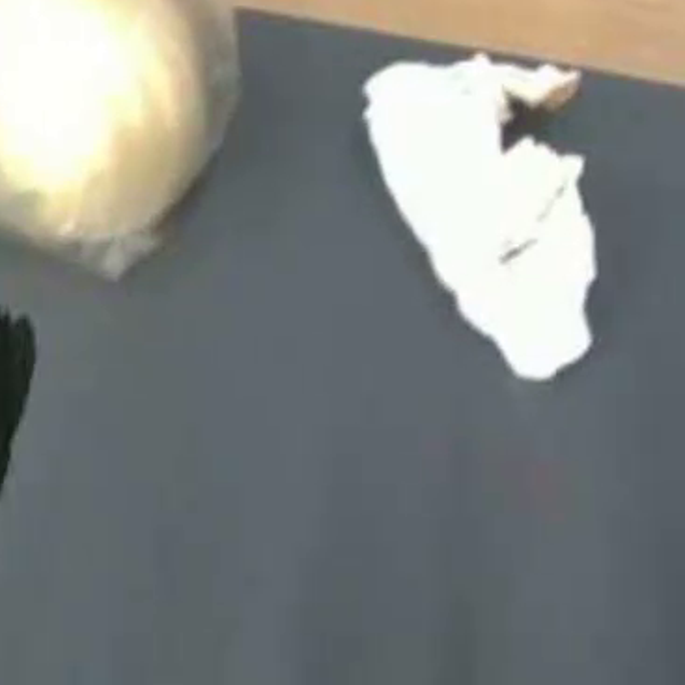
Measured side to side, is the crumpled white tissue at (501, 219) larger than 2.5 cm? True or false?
True.
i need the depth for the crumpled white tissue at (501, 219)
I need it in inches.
About 10.8 in.
